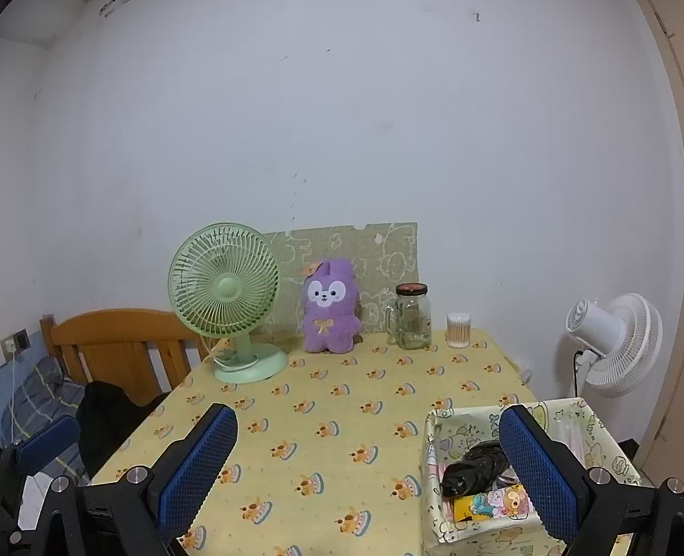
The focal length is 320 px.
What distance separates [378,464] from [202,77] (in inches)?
39.40

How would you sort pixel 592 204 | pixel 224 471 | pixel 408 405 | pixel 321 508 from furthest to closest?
pixel 592 204, pixel 408 405, pixel 224 471, pixel 321 508

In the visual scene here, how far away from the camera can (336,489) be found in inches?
12.49

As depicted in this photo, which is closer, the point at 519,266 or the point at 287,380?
the point at 287,380

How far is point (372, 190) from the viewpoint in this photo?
0.746m

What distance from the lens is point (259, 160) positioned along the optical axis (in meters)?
0.753

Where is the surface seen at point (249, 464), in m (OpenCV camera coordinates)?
(-0.133, 0.250, 0.367)

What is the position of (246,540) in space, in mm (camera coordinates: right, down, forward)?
(-110, 272, 241)

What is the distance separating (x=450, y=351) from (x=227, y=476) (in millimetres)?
517

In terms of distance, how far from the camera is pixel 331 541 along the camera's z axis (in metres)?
0.240

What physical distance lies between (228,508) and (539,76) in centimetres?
113.2

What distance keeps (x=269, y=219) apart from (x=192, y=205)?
0.233 metres

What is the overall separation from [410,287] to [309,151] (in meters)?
0.412

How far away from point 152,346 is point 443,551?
989mm

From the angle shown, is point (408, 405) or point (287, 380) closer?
point (408, 405)

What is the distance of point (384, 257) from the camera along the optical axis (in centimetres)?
77.7

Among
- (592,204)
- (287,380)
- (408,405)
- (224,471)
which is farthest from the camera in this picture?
(592,204)

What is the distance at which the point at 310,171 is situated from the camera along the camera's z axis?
0.750m

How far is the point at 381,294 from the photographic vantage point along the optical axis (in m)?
0.795

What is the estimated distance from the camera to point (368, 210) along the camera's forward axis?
75.8 centimetres

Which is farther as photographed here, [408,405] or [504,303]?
[504,303]

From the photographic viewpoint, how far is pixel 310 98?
2.331 feet

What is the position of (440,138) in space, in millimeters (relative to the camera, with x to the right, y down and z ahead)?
(232, -349, 703)
